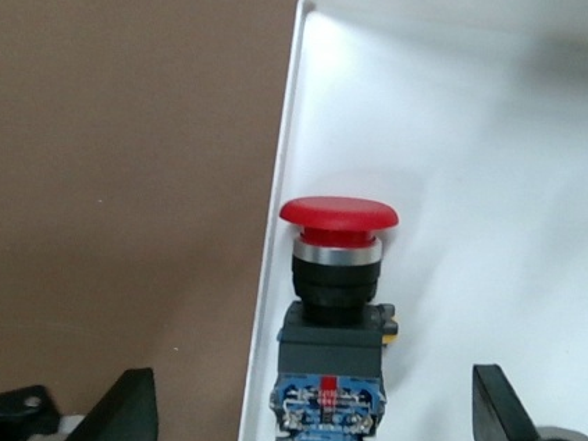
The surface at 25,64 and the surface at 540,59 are 32.3 cm apart.
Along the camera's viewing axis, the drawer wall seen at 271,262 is 18.2 cm out.
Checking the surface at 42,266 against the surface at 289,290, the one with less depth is the surface at 289,290.
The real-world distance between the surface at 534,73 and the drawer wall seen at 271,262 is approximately 11.0 cm.
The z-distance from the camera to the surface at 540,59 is 17.1 cm.
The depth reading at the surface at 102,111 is 35.8 cm.
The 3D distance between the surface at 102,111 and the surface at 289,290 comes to 23.5 cm.
